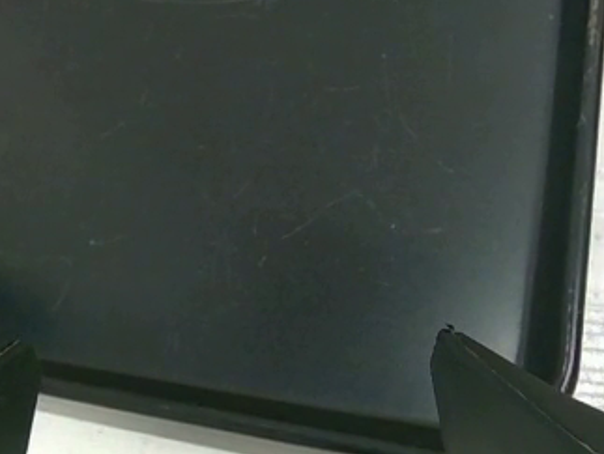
From the viewpoint of this photo, pixel 414,326 is 256 millimeters away.
Comparing how far pixel 60,406 and pixel 214,32 are from the camera, the farther is pixel 214,32.
Pixel 412,189 sits 276 millimeters from the camera.
From the lens, pixel 593,49 is about 252 millimeters away.
From the camera, pixel 258,152 is more distant than pixel 509,245 by 41 millimeters.
The estimated distance from pixel 509,245 to pixel 593,49 is 71 millimeters.
From pixel 60,406 to pixel 258,152 it is 128 millimeters.
Pixel 414,326 lies at a distance from pixel 412,189 of about 52 millimeters.
